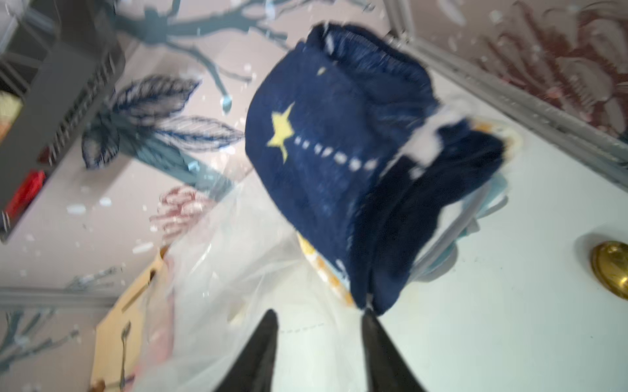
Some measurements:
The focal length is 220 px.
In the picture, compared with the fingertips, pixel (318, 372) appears lower.
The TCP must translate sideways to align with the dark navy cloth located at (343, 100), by 3 centimetres right.
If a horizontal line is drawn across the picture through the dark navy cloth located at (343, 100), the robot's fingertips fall below it.
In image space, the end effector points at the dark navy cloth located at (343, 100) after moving up.
